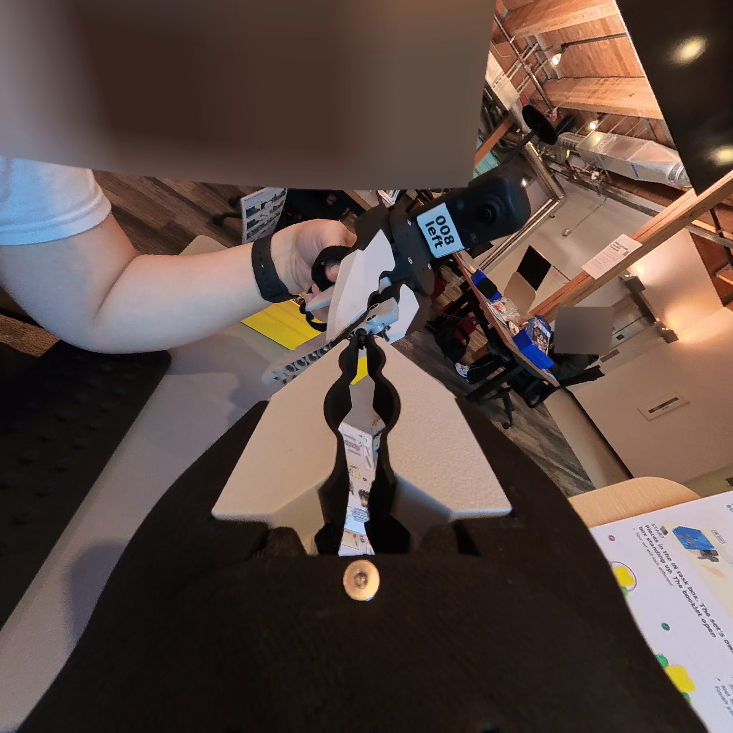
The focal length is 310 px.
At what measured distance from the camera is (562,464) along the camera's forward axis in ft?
12.113

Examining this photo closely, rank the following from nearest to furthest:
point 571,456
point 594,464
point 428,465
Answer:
point 428,465 < point 571,456 < point 594,464

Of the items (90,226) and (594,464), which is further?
(594,464)

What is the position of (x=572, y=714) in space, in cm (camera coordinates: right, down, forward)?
(2.5, 4.3, 3.8)

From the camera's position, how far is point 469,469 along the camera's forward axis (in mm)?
73

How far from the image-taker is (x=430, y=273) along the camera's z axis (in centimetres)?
26.9

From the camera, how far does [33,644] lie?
0.702 ft

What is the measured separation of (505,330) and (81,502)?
2.610 meters

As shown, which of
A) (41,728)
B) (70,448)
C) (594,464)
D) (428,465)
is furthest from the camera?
(594,464)

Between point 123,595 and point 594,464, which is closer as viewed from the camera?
point 123,595

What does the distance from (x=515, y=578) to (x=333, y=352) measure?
0.088 meters

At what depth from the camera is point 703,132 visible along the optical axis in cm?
230.4

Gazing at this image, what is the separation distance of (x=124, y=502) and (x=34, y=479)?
7.0 centimetres

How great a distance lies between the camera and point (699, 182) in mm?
2542

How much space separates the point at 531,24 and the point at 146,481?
6.505m

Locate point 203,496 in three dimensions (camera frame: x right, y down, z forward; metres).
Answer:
(-0.036, 0.028, 0.067)

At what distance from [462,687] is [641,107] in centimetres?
577.3

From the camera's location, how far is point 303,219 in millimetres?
2090

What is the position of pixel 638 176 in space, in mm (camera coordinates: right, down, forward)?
(3319, -2313, 3753)

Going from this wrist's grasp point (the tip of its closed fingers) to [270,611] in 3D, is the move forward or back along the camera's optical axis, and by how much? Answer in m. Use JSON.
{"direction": "back", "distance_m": 0.106}

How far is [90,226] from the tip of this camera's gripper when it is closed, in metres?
0.300

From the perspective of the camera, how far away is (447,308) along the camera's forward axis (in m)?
3.523

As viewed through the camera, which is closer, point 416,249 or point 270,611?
point 270,611

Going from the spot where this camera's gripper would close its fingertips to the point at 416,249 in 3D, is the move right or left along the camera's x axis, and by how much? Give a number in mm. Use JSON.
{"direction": "right", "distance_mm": 43}

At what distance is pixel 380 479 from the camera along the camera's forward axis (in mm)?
500

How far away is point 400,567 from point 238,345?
0.515 meters

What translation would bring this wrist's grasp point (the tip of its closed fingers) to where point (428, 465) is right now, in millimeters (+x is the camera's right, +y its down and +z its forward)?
(16, 37, -79)
